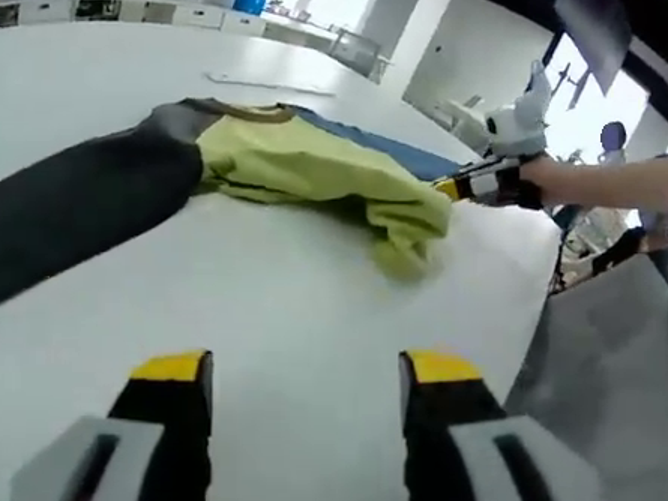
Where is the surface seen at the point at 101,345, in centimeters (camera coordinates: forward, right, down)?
(12.7, -11.9, 5.4)

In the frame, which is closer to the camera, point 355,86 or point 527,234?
point 527,234

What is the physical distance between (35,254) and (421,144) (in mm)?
668

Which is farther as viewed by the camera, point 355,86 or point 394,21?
point 394,21

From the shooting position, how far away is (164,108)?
0.293 m

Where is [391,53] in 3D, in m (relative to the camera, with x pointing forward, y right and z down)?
(3.950, 0.908, -2.856)

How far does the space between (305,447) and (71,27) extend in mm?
1017

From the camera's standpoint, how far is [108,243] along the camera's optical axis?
0.168m

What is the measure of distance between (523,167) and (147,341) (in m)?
0.411

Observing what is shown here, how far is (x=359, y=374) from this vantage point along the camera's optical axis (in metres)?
0.189

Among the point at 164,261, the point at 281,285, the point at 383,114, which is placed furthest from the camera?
the point at 383,114

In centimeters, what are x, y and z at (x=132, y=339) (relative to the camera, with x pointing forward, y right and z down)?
(14.0, -10.5, 5.1)

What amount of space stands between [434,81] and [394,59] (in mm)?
1121

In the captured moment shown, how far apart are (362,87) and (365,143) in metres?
0.509

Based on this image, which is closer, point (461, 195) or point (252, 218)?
point (252, 218)

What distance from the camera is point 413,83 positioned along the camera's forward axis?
4.960 m

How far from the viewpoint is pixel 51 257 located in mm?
138

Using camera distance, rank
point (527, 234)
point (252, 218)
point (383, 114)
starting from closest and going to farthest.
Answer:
point (252, 218)
point (527, 234)
point (383, 114)

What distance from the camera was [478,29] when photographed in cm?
393.4

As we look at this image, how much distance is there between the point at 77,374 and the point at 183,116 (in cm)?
29.6

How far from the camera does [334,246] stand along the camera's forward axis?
0.269 metres

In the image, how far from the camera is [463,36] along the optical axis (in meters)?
4.136

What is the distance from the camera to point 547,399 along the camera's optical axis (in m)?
0.227
